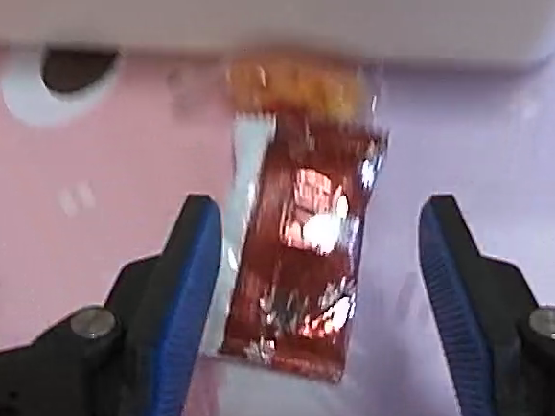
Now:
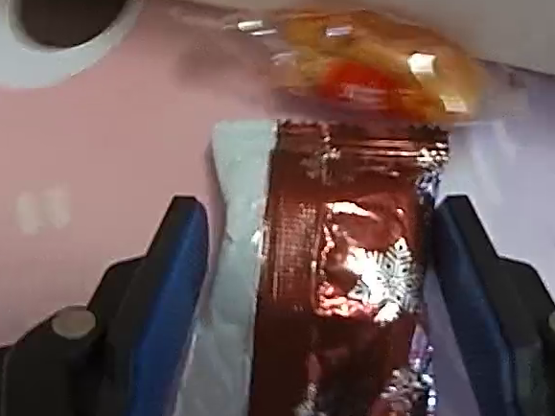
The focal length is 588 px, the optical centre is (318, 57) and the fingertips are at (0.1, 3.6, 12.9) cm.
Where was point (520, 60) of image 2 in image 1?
[381, 60]
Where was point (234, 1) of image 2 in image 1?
[187, 50]
